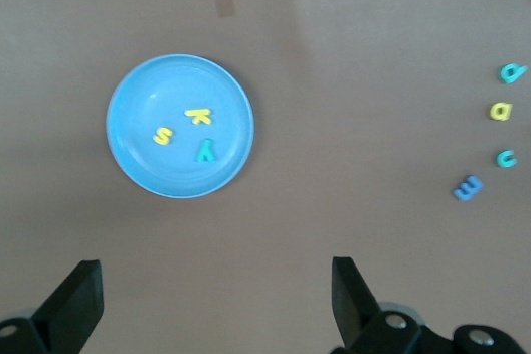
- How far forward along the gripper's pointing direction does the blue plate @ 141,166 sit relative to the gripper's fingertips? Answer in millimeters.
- about 386 millimeters
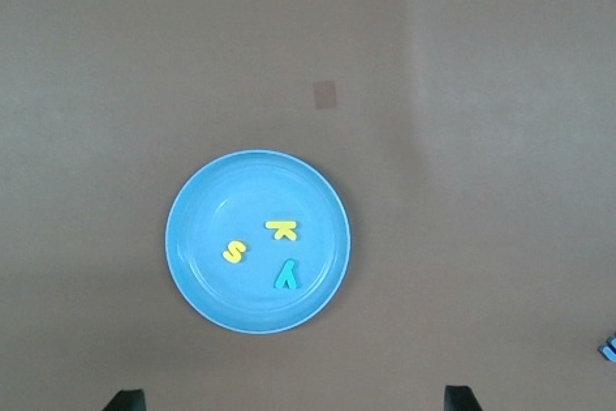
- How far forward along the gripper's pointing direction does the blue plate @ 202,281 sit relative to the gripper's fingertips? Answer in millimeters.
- about 392 millimeters
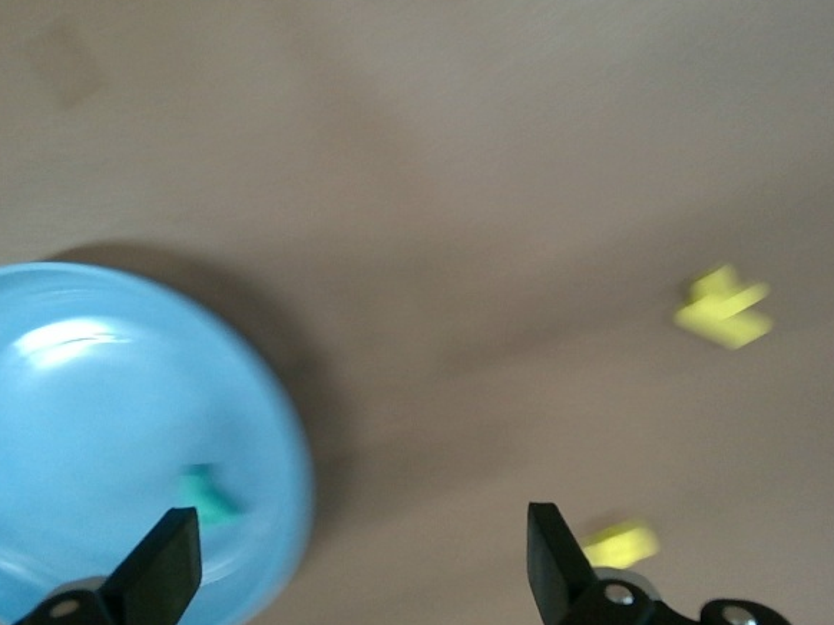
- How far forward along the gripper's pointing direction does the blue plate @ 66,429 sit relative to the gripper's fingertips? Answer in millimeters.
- about 99 millimeters
